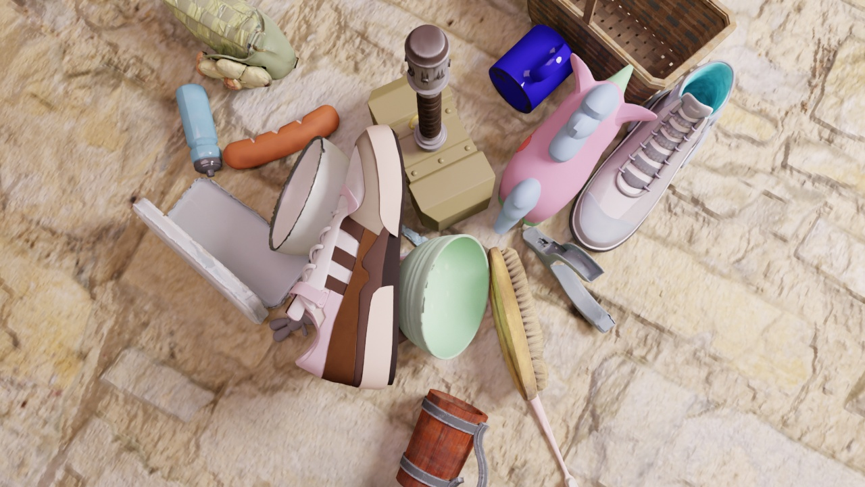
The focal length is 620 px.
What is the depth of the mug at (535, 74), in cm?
80.6
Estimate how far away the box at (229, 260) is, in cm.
78.4
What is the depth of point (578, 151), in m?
0.691
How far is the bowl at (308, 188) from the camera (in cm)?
77.7
